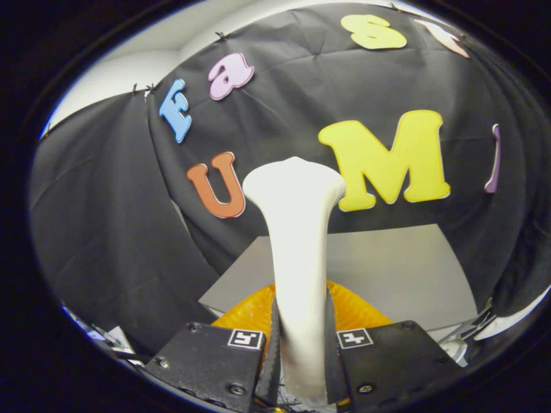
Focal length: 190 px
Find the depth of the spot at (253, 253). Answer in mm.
Maybe 445 mm.
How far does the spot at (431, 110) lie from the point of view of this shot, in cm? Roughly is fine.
It's about 30 cm away.
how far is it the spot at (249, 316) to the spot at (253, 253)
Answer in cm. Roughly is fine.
Looks like 37 cm.
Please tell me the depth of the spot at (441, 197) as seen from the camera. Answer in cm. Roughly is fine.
About 39 cm from the camera.
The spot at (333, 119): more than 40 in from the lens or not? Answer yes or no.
no
